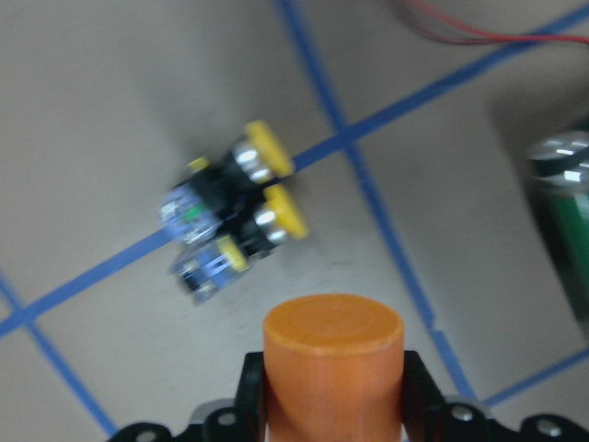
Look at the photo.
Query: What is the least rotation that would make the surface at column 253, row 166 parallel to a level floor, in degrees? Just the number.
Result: 5
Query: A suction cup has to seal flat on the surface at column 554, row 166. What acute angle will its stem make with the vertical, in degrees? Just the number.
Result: 44
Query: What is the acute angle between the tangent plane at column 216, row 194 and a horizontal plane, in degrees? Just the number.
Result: 38
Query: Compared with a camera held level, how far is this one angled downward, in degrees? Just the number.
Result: 76
